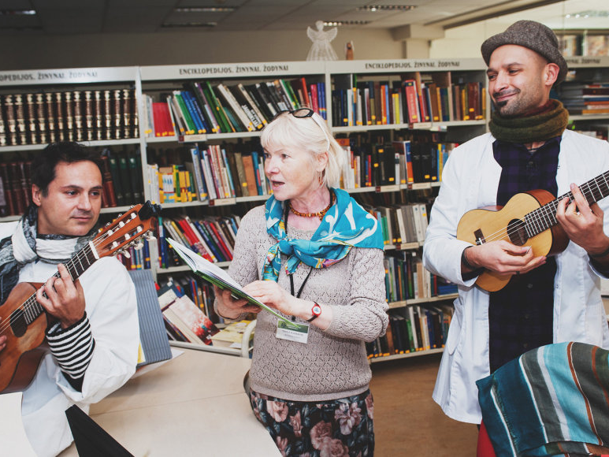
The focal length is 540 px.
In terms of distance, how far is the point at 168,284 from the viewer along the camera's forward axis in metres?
3.19

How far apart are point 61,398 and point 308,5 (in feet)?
22.6

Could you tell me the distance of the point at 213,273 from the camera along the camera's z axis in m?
1.24

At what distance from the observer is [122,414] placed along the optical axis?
179 cm

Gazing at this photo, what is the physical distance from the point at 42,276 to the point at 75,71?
6.37ft

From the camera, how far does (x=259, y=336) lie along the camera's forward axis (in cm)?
164

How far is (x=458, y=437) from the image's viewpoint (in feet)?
10.2

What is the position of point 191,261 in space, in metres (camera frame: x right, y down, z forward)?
(-0.26, 0.07, 1.23)

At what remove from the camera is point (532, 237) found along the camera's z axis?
5.73ft

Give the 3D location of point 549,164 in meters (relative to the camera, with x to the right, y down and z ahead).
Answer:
(0.80, -0.21, 1.78)

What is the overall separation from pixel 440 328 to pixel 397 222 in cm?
87

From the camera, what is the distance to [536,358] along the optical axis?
1.32 metres

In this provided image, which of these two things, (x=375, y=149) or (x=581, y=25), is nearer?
(x=375, y=149)

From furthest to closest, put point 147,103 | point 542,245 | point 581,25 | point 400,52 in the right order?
1. point 400,52
2. point 581,25
3. point 147,103
4. point 542,245

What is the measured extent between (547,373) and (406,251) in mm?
2752

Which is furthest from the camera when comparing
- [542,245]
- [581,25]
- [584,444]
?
[581,25]

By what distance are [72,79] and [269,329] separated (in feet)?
7.92

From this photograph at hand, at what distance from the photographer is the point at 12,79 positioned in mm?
3206

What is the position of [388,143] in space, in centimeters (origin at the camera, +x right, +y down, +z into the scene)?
(60, -61, 390)

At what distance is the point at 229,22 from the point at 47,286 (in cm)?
762

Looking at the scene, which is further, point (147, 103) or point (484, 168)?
point (147, 103)

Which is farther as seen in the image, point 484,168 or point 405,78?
point 405,78

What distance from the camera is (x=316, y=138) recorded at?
155cm
